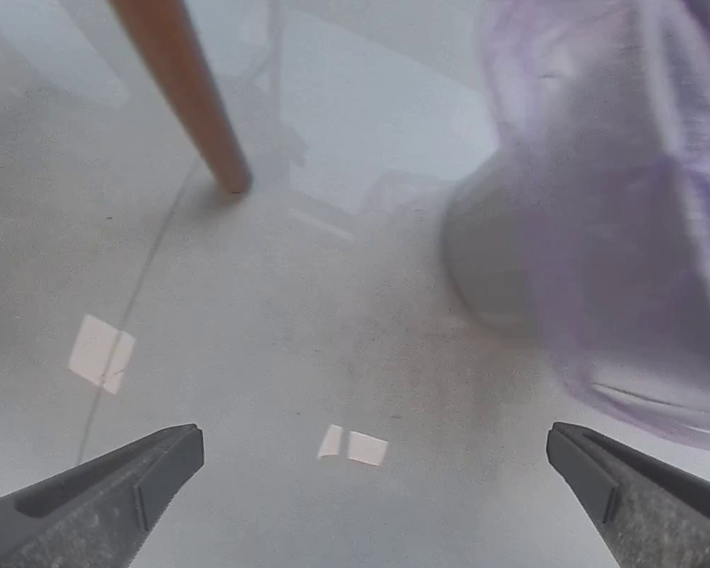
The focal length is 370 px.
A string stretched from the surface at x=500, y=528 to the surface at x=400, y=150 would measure 37.1 cm.
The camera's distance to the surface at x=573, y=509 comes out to 32.4 cm.
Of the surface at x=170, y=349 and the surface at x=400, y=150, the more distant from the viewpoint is the surface at x=400, y=150.
